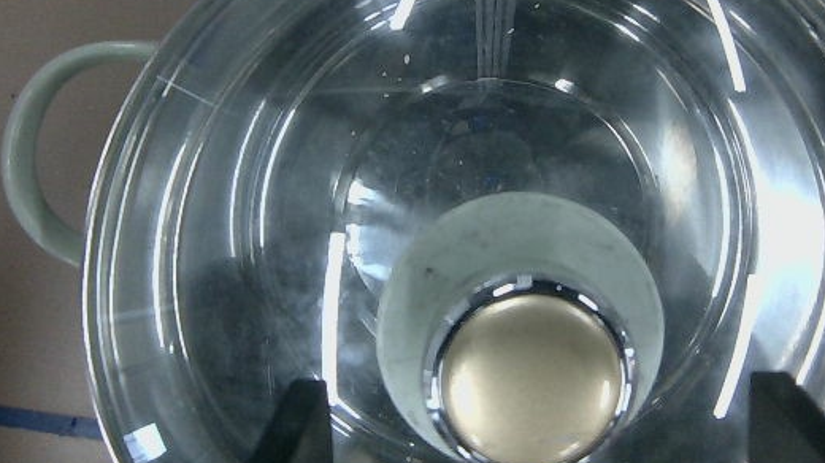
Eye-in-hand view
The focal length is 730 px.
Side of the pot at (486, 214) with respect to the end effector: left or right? left
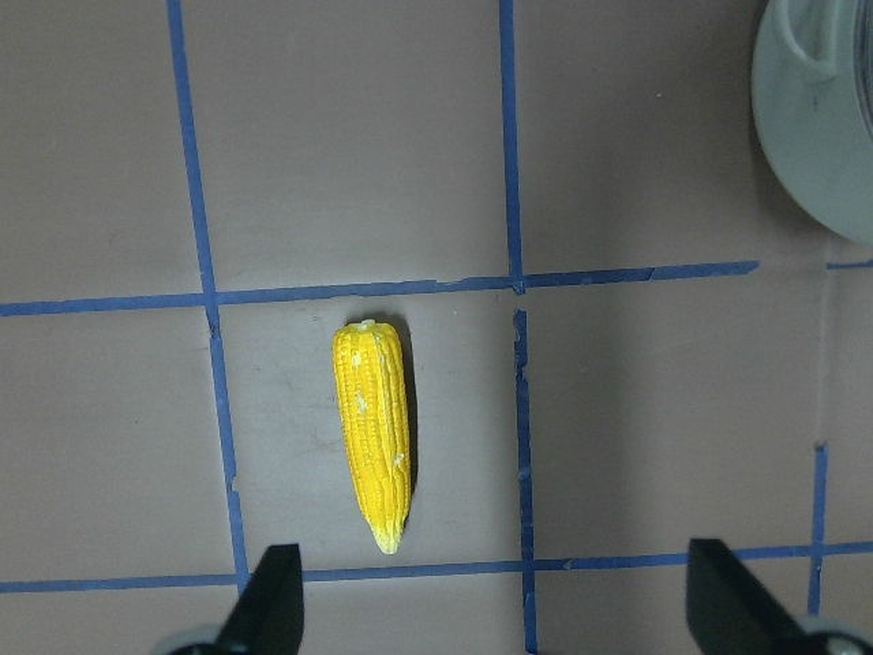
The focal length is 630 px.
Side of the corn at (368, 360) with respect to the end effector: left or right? left
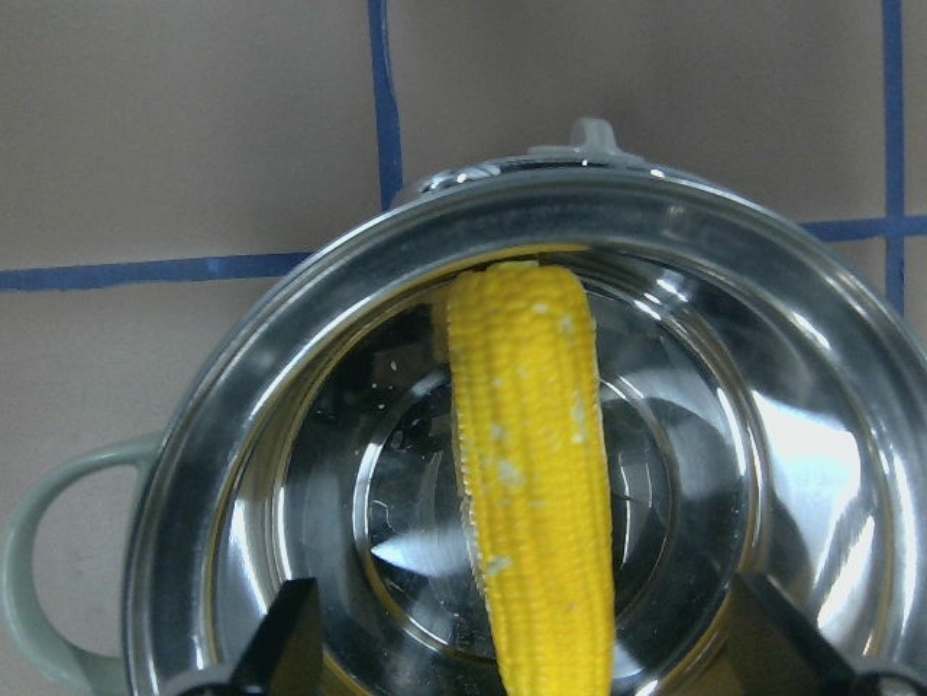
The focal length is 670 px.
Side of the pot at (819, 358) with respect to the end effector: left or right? right
